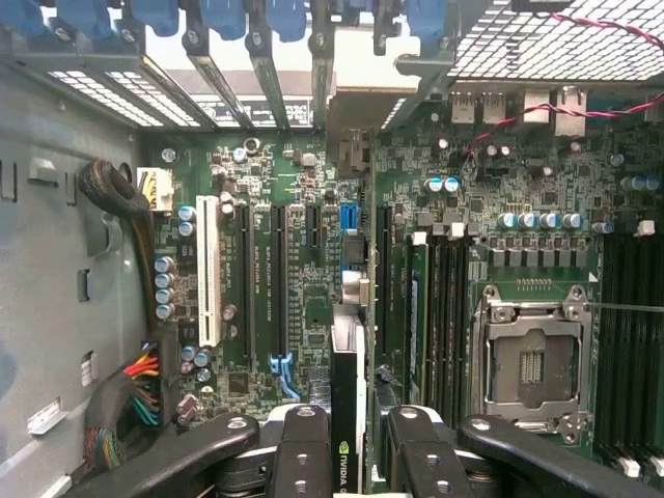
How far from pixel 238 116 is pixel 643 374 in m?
0.291

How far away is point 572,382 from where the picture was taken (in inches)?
10.08

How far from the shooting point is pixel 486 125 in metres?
0.238

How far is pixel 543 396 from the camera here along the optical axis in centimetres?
25.5

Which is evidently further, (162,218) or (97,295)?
(162,218)

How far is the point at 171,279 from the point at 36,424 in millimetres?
101

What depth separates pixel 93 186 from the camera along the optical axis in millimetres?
175

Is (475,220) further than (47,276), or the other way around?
(475,220)

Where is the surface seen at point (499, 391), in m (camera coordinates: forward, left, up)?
(0.253, -0.105, -0.086)

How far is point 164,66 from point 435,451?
0.147 metres

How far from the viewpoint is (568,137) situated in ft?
0.728

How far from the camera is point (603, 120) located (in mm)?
243

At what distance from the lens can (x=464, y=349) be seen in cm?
25.0

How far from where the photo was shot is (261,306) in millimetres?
245

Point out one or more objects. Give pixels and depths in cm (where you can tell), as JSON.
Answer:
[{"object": "gpu", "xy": [348, 358]}, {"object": "empty processor socket", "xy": [531, 367], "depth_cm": 25.4}, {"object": "green motherboard", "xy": [302, 312], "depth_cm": 24.8}]

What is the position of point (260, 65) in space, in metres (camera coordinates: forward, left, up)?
(0.141, 0.024, 0.065)

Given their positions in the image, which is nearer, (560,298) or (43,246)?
(43,246)

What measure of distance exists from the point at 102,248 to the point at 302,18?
0.479 feet
